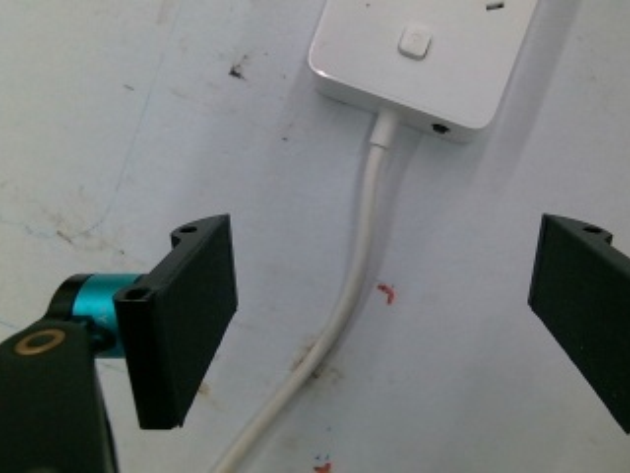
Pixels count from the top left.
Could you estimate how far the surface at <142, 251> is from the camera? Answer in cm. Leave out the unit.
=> 23
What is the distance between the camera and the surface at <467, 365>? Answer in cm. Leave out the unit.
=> 21
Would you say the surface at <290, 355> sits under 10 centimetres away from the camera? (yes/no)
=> no
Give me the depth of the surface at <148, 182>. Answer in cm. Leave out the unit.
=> 23
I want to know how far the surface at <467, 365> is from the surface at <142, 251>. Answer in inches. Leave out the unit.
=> 7
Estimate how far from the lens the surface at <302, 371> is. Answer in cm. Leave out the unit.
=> 22
